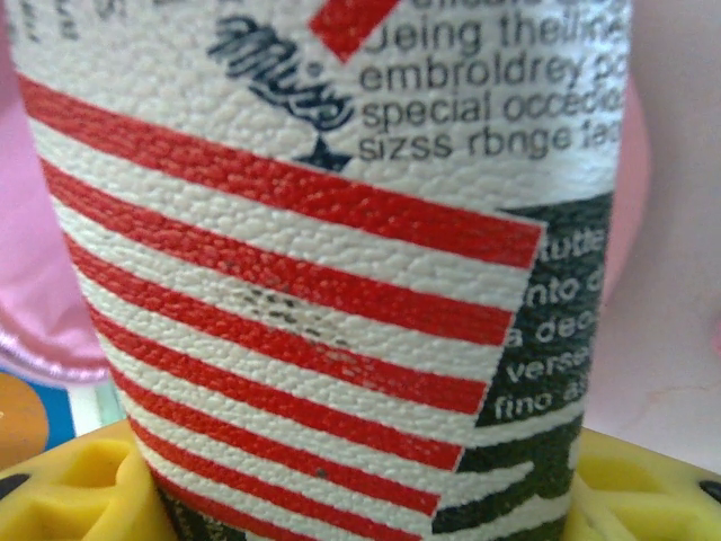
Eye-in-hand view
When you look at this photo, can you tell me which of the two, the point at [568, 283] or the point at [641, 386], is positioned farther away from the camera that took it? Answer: point at [641, 386]
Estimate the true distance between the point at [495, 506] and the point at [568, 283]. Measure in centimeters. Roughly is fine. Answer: 3
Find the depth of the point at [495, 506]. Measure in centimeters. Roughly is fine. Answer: 6
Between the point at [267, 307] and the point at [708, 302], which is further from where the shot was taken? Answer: point at [708, 302]
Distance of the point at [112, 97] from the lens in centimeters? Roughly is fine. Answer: 5
